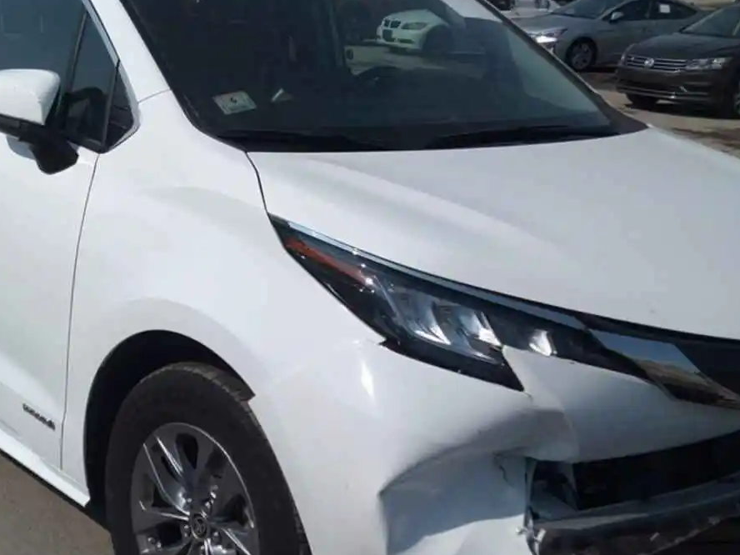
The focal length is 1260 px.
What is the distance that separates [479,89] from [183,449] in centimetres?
161

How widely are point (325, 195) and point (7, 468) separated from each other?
2.02 meters

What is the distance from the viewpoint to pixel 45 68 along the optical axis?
3.68 meters

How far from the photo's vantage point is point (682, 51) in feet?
56.5

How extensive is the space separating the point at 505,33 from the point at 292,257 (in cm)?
198

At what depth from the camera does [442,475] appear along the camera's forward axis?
2621 millimetres

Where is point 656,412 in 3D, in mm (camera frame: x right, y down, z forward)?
(611, 291, 2756)

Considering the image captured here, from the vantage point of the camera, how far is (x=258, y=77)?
3.59m

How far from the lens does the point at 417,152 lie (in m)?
3.44

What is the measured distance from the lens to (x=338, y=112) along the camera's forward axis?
142 inches

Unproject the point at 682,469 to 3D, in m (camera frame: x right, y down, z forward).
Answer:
(0.71, 0.44, 2.93)

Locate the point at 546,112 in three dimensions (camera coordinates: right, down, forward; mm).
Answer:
(556, -525, 4091)

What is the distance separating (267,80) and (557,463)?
4.79 ft

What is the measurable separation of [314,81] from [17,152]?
2.92ft

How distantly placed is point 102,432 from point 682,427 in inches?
60.6

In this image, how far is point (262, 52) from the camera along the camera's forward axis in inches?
145

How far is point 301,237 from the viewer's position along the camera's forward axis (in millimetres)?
2878

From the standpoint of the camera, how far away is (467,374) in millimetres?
2645
